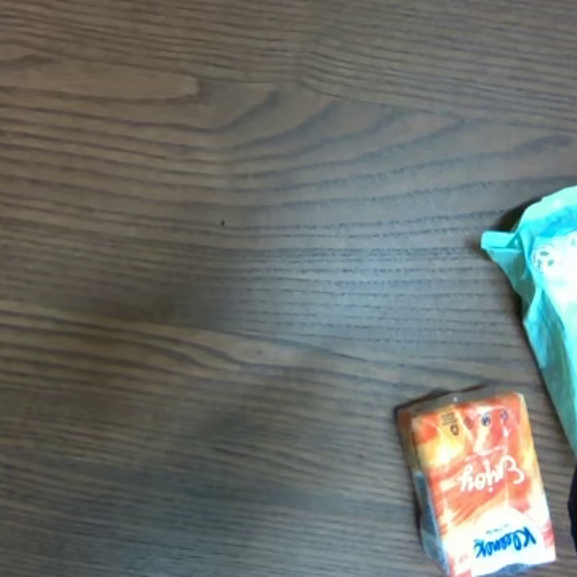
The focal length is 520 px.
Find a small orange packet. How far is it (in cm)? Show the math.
Position in the image: (465, 430)
Opposite edges: (417, 496), (538, 471)
Span in pixels = √((538 − 417)² + (496 − 471)²) = 124 px
True span ≈ 5.4 cm
Depth = focal length × true span ÷ span in pixels = 520 × 5.4 ÷ 124 = 22.6 cm
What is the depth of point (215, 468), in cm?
25.2
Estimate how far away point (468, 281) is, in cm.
25.6
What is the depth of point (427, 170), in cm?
25.7
